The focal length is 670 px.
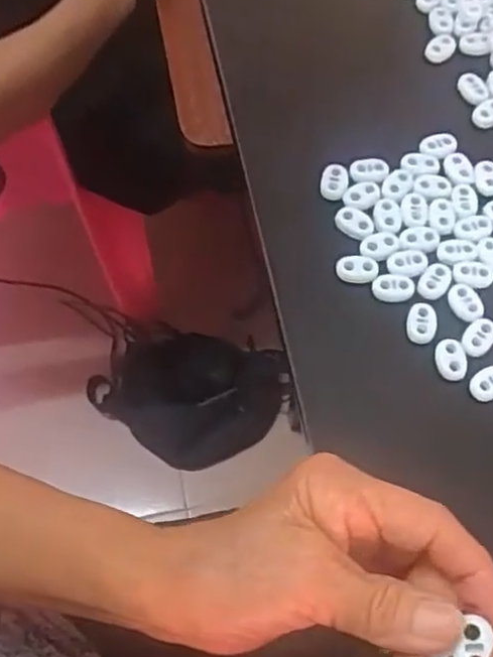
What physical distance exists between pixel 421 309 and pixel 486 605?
170mm

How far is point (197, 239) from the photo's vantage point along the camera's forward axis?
1.32 m

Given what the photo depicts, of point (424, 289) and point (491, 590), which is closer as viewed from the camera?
point (491, 590)

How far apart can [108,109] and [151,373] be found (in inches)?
16.64

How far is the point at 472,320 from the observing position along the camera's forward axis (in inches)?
13.80

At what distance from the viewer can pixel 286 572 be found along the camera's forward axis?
21.5 cm

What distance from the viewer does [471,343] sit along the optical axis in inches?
13.50

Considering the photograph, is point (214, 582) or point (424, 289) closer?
point (214, 582)

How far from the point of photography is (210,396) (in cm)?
106.9

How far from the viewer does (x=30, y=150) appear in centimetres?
86.1

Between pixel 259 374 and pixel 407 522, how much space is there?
33.62 inches

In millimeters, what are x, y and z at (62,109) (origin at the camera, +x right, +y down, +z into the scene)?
(-228, -269, 912)

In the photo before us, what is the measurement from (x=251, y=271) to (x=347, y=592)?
3.677 ft

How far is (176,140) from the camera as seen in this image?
0.92 meters

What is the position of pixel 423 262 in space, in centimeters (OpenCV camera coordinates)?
(9.7, -3.4, 36.7)

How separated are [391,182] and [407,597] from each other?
244 millimetres

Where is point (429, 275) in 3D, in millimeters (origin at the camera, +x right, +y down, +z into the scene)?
(100, -27, 363)

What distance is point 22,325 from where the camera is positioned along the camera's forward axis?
1.16m

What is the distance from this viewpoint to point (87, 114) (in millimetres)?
914

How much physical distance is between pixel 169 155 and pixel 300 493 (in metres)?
0.76
